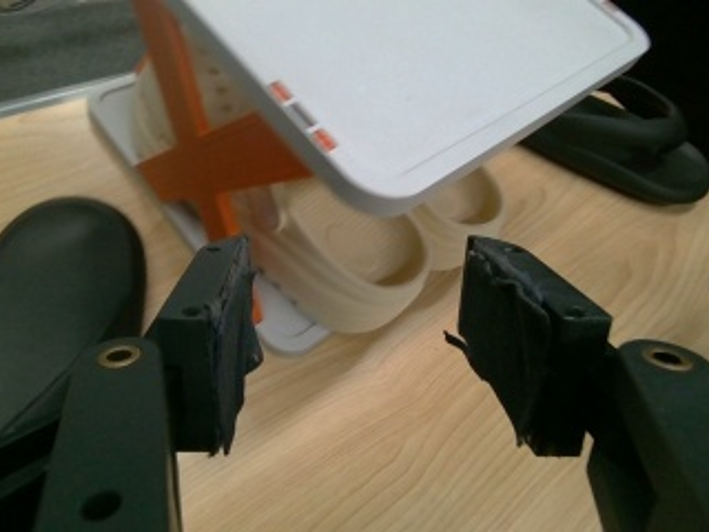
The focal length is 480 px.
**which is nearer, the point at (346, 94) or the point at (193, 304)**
The point at (193, 304)

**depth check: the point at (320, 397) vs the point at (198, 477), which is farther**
The point at (320, 397)

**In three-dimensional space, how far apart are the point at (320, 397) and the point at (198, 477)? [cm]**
8.5cm

